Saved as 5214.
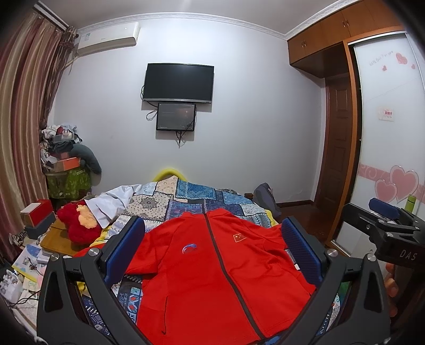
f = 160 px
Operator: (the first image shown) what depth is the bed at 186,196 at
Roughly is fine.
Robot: Estimated at 1.0 meters.
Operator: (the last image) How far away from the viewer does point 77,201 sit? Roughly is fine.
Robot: 0.6 meters.
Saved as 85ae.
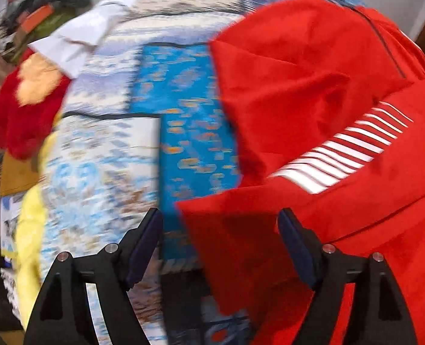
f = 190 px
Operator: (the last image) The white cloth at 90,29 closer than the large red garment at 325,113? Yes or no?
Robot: no
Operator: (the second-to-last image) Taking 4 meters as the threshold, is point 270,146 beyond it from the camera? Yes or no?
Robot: no
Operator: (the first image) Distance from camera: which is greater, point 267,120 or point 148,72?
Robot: It's point 267,120.
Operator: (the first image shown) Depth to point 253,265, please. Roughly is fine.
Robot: 0.4 meters or so.
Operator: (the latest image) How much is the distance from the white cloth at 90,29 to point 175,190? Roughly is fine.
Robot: Around 0.4 meters, point to point.
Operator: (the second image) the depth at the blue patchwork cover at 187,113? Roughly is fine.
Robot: Roughly 0.2 meters from the viewpoint.
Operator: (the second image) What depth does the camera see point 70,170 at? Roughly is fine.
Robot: Approximately 0.1 meters.
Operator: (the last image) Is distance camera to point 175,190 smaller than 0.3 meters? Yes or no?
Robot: yes
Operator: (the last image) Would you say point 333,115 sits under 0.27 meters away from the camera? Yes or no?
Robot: yes
